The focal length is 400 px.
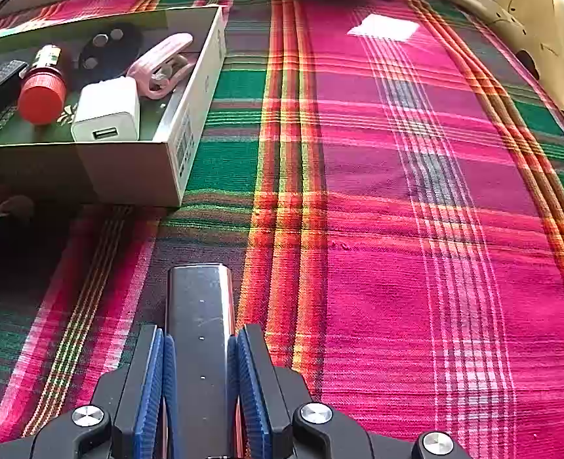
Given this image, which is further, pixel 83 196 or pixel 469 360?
pixel 83 196

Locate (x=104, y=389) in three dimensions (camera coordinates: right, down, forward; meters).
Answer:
(-0.040, 0.038, 0.083)

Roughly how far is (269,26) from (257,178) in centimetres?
18.2

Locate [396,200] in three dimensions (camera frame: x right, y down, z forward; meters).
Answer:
(0.051, -0.013, 0.174)

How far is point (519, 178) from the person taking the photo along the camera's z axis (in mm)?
189

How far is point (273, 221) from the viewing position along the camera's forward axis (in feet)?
0.536

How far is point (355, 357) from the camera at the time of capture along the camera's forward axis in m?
0.128

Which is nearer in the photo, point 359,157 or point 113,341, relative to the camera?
point 113,341

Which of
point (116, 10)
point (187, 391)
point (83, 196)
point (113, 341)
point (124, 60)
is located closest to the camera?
point (187, 391)

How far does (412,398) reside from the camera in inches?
4.68

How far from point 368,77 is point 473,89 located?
7.8 cm

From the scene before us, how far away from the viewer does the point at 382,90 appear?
236mm

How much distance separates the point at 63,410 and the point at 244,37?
273 millimetres

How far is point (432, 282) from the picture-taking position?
0.147 m

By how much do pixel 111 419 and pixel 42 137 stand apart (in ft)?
0.613

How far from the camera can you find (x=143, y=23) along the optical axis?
23.7cm

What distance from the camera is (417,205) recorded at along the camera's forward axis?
6.82 inches

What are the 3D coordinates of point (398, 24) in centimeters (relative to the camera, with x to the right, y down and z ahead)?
(11.1, -17.8, 31.7)

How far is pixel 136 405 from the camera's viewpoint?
0.253ft

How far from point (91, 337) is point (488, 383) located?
14.1 centimetres

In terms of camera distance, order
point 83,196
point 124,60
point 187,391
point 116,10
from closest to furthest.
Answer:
point 187,391 < point 83,196 < point 124,60 < point 116,10

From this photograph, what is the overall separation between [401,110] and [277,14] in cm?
16.5

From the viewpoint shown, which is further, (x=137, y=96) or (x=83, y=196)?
(x=137, y=96)
